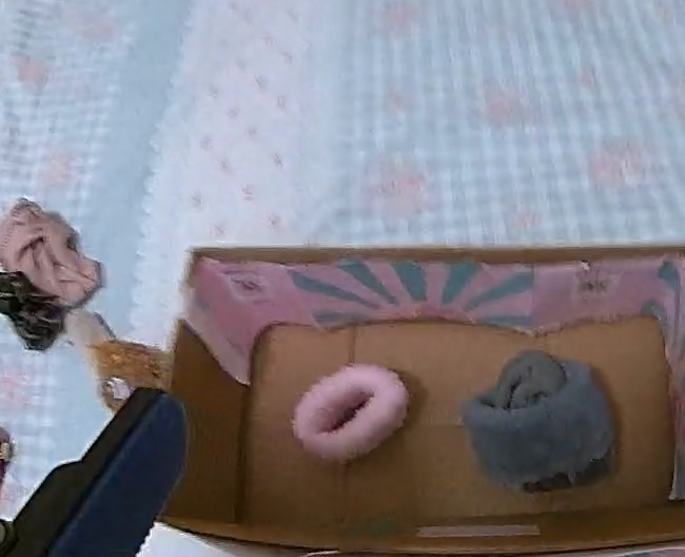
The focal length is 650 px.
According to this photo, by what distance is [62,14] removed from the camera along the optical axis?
27.68 inches

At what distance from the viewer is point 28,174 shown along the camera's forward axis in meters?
0.604

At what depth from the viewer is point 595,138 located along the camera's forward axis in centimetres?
48.7

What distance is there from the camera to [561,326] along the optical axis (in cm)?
41.9

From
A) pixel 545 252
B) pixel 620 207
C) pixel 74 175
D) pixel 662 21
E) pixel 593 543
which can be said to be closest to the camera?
pixel 593 543

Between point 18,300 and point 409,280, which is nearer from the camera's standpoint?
point 409,280

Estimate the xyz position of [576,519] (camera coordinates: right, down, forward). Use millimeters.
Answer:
(137, 151, 359)

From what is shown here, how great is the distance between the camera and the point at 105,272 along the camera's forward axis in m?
0.537

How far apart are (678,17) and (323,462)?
50.7 centimetres

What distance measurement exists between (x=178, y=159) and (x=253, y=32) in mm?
158

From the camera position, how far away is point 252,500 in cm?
42.0

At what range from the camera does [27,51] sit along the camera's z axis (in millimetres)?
686

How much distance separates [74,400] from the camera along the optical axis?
493 mm

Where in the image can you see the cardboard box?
(455, 400)

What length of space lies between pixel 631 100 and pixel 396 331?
282 mm

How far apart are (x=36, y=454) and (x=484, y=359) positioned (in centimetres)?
36.7

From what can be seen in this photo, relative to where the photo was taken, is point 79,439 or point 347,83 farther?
point 347,83

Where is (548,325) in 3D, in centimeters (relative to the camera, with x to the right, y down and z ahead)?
(13.7, 3.3, 41.7)
